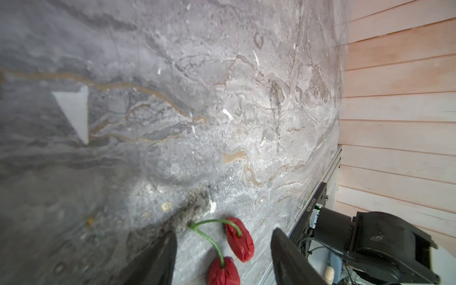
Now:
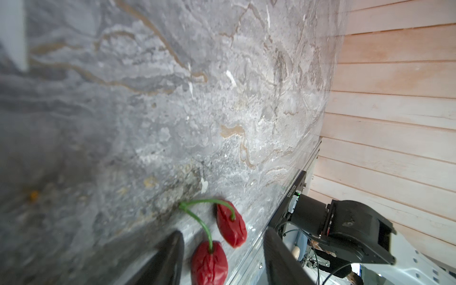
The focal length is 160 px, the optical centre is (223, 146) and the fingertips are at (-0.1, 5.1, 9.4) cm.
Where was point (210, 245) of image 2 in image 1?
[221, 260]
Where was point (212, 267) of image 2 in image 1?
[223, 281]
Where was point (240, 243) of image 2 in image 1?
[248, 258]
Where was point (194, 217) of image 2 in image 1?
[203, 235]
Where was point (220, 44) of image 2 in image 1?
[214, 91]
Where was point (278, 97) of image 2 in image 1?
[278, 118]
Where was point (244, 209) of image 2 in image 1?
[256, 226]
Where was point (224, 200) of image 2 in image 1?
[230, 219]
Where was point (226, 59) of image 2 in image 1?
[221, 101]
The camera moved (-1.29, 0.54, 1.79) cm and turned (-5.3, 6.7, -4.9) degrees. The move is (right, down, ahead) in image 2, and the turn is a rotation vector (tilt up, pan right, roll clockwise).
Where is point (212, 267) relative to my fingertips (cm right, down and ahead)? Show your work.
Match in image 1: (223, 281)
Lens distortion: small
With the camera's turn undone = (223, 281) rotated by (5.3, -6.7, 4.9) degrees = (195, 257)
Disparity in x = 195 - 212 = -17 px
Pixels from centre = 195 - 223 = -28 px
Depth = (focal length × move right - pixels from centre × move ahead) / disparity = (160 × (-1.29) - (-28) × 1.79) / (-17) = (-206.4 - (-50.12)) / (-17) = -156.28 / (-17) = 9.2 cm
Right of the camera ≈ -0.6 cm
Down from the camera ≈ 6.4 cm
From the fingertips = (right, down, depth) - fingertips = (-0.6, 6.4, 9.2) - (-0.1, 5.1, 9.4) = (-0.5, 1.3, -0.2) cm
Is that point where the fingertips would close? maybe
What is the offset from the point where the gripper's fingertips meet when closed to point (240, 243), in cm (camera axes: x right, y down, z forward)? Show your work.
Match in image 1: (248, 258)
Lens distortion: small
With the camera's turn undone = (248, 258) rotated by (5.3, -6.7, 4.9) degrees = (220, 237)
Disparity in x = 220 - 240 = -20 px
Pixels from centre = 220 - 223 = -3 px
Depth = (focal length × move right - pixels from centre × move ahead) / disparity = (160 × (-1.29) - (-3) × 1.79) / (-20) = (-206.4 - (-5.37)) / (-20) = -201.03 / (-20) = 10.1 cm
Right of the camera ≈ 1.1 cm
Down from the camera ≈ 5.7 cm
From the fingertips = (right, down, depth) - fingertips = (1.1, 5.7, 10.1) - (-0.1, 5.1, 9.4) = (1.2, 0.6, 0.7) cm
Is that point where the fingertips would close? yes
